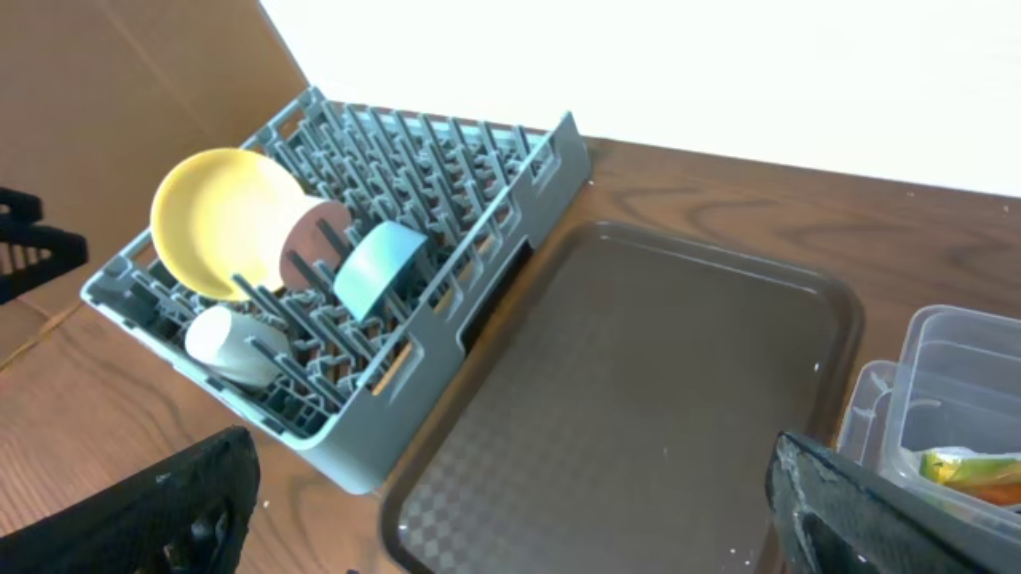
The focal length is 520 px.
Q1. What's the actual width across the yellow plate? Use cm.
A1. 15.2 cm

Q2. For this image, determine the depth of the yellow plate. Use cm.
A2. 63.3 cm

